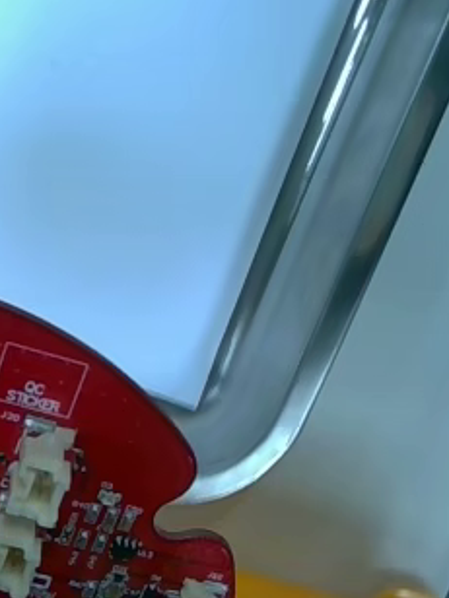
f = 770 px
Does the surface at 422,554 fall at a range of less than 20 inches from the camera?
yes

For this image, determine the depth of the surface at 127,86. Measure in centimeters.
Approximately 23 centimeters.

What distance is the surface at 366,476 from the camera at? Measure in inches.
About 11 inches from the camera.

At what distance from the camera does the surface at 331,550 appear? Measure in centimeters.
Looks like 28 centimeters.

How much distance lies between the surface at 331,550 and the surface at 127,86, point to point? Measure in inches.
The distance is about 7 inches.

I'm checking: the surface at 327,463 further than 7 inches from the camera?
yes

